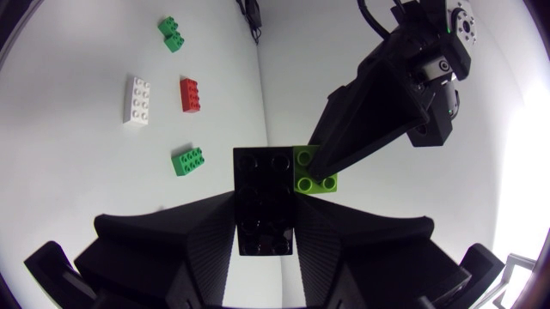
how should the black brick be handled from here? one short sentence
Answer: Keep a steady grip on its sides and avoid bumping the other gripper right next to it.
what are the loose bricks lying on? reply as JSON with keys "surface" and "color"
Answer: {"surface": "plain flat surface", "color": "white"}
Which is the closer of the two, pixel (342, 172) or pixel (309, 76)? Reply in plain English.
Answer: Looking at pixel (342, 172) and pixel (309, 76), the camera sits closer to pixel (342, 172).
From where the camera is, is pixel (187, 87) the more distant one compared to the black brick @ (264, 202)?
Answer: yes
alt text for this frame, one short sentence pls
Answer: Two black robot grippers bring a black brick and a lime green brick together, with loose toy bricks lying nearby.
Distance between the black brick @ (264, 202) and pixel (309, 76) please
Reply in plain English.
Answer: Taking depth into account, the black brick @ (264, 202) and pixel (309, 76) are 0.881 meters apart.
